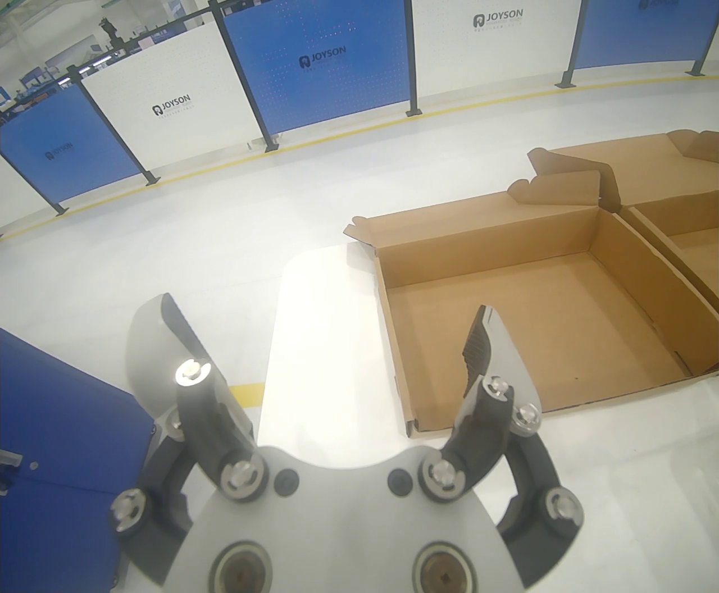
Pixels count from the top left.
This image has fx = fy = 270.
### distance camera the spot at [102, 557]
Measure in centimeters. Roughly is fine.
roughly 77 cm

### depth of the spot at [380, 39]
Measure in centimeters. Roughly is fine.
roughly 211 cm

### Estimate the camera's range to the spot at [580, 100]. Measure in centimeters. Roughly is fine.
roughly 218 cm

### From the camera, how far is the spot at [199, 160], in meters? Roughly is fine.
roughly 3.00 m

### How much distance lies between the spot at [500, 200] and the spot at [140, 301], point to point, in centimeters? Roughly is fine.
roughly 204 cm

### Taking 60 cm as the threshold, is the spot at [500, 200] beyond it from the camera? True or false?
false

